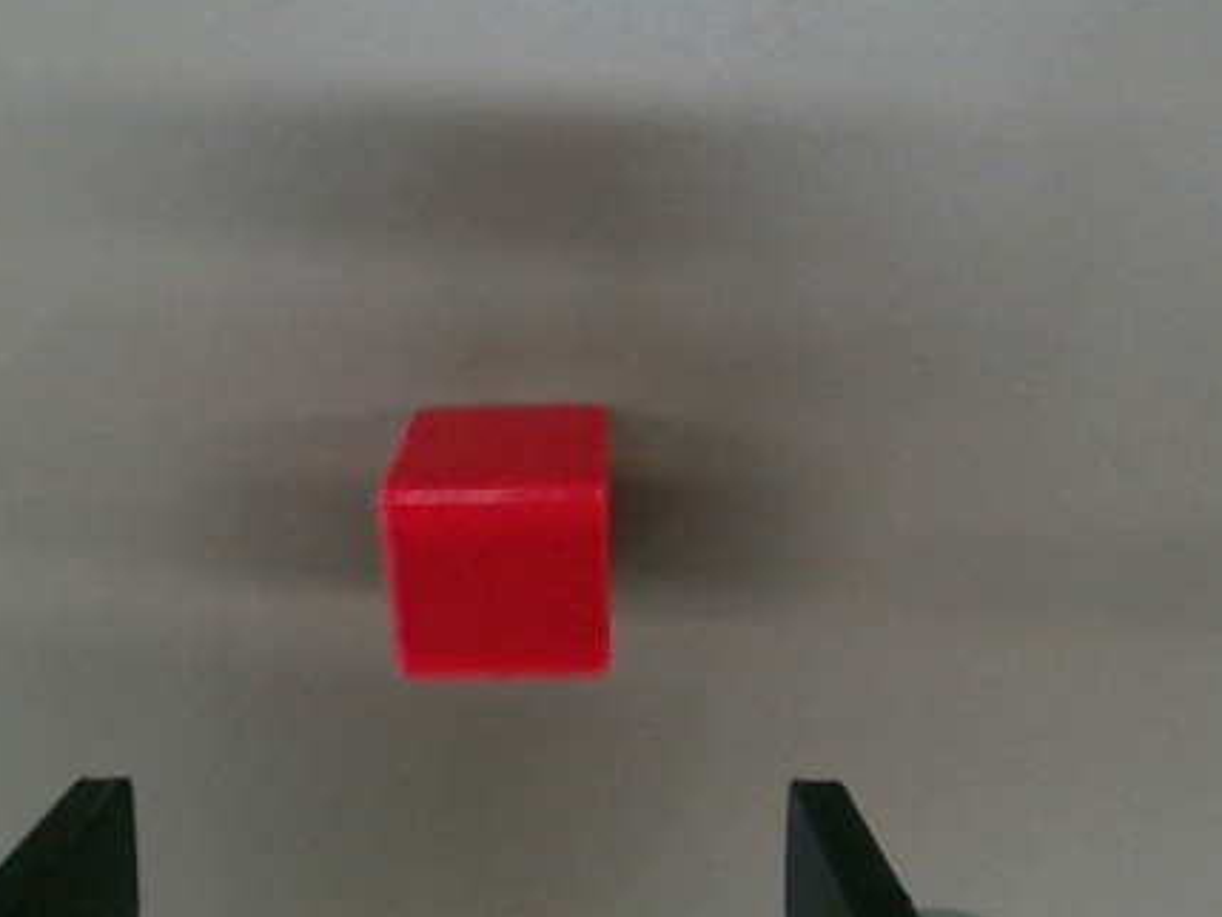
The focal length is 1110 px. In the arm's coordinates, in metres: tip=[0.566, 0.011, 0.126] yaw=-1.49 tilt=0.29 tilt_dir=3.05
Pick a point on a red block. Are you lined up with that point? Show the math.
Red block: at (497, 491)
Where the gripper would land: (502, 546)
Error right in the image ≈ -0.001 m
Error up in the image ≈ 0.012 m
Image right, in the arm's axes = (cos(yaw), sin(yaw)) = (cos(-1.49), sin(-1.49)) = (0.081, -0.997)
Image up, in the arm's axes = (-sin(yaw), cos(yaw)) = (0.997, 0.081)
Move = error right × image right + error up × image up = -0.001 × (0.081, -0.997) + 0.012 × (0.997, 0.081) = (0.012, 0.002) m
Goal = tip + move = (0.566, 0.011) + (0.012, 0.002) = (0.578, 0.013) m
Length of the move = √(0.012² + 0.002²) = 0.012 m
Lined up (within 0.02 m)? 0.012 < 0.02, so yes
